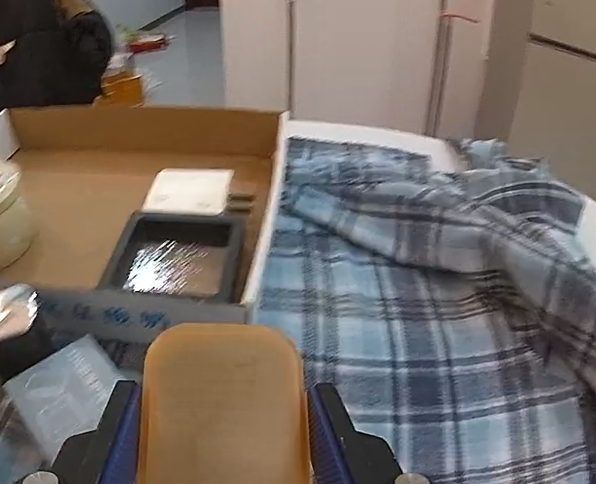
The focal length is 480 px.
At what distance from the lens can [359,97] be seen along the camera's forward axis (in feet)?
5.42

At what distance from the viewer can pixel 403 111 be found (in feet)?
5.40

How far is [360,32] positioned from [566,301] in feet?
4.90

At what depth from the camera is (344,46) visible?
60.87 inches

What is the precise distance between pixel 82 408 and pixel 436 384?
161 millimetres

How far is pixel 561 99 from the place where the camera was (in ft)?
3.45

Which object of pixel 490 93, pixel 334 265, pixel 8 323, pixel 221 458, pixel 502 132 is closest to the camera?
pixel 221 458

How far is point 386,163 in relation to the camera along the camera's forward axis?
359 mm

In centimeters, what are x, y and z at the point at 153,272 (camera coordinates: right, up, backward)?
(-7.9, -1.6, -25.0)

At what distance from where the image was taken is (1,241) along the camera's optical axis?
0.24 meters

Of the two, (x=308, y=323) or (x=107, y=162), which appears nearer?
(x=308, y=323)

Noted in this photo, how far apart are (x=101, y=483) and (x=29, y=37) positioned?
4.928ft

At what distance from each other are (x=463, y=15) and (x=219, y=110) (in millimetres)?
1394

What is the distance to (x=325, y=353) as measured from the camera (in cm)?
22.7

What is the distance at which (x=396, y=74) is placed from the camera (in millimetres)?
1571

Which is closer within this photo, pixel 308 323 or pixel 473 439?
pixel 473 439

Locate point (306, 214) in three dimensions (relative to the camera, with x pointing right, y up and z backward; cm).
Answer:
(0.6, 1.7, -30.7)

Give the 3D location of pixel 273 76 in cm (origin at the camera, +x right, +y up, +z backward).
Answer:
(-7.4, 60.5, -165.9)

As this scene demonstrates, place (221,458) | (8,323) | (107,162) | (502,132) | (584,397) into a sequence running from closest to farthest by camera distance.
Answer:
(221,458) < (8,323) < (584,397) < (107,162) < (502,132)

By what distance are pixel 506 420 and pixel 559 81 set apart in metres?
1.12

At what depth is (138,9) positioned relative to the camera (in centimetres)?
322.6

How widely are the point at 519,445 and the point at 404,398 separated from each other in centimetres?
6.2

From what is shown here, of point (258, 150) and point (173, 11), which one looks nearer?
point (258, 150)
